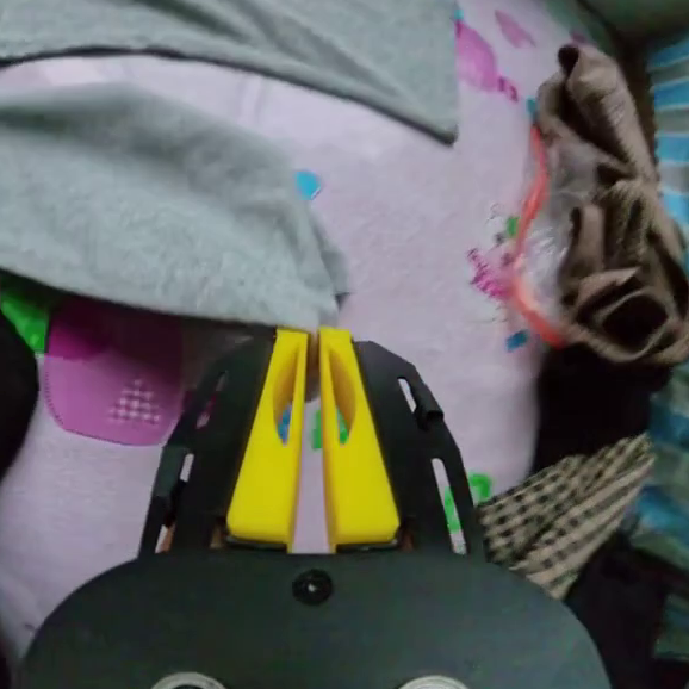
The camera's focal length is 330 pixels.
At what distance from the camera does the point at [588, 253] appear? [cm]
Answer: 34.1
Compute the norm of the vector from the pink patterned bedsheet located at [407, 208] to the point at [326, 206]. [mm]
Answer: 94
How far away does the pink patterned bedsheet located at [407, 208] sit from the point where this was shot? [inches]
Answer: 13.5
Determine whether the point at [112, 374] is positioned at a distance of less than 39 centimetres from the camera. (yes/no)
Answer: Yes.
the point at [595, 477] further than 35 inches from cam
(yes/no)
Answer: No.
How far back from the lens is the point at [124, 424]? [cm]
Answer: 26.6
